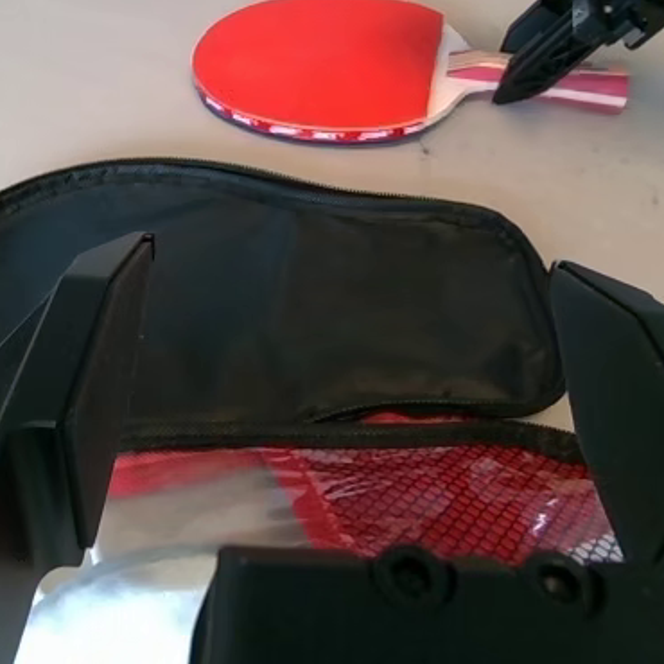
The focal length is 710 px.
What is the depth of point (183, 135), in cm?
39.0
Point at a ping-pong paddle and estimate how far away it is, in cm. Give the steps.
Position in the image: (302, 67)
Edge pixels: (194, 68), (503, 68)
Size in the image = 503 - 194 = 309 px
True size ≈ 17.9 cm
Depth = focal length × true size / size in the image = 710 × 17.9 / 309 = 41.1 cm
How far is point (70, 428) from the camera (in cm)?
8.0
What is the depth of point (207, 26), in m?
0.470
